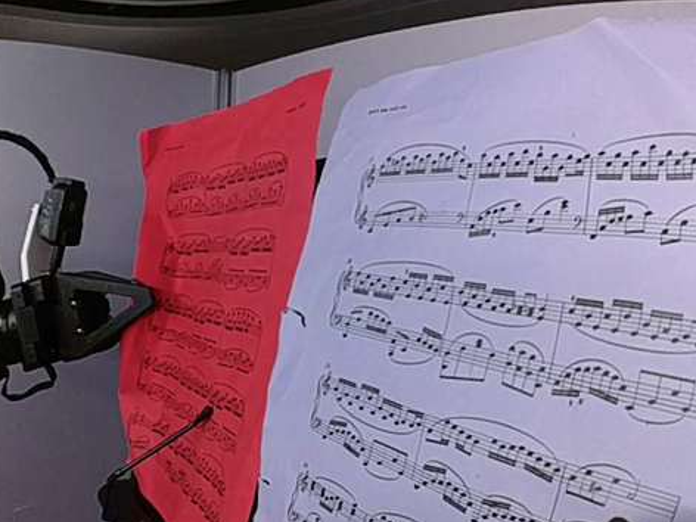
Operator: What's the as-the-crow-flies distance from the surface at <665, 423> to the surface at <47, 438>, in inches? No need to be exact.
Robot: ~33 in
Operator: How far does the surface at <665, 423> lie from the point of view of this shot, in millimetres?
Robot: ~107 mm
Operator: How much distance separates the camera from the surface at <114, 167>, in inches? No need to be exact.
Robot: ~30 in
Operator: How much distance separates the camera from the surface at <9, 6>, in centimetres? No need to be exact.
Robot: ~215 cm
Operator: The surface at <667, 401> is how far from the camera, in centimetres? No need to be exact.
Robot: ~11 cm
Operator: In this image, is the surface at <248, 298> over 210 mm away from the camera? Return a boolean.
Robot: True
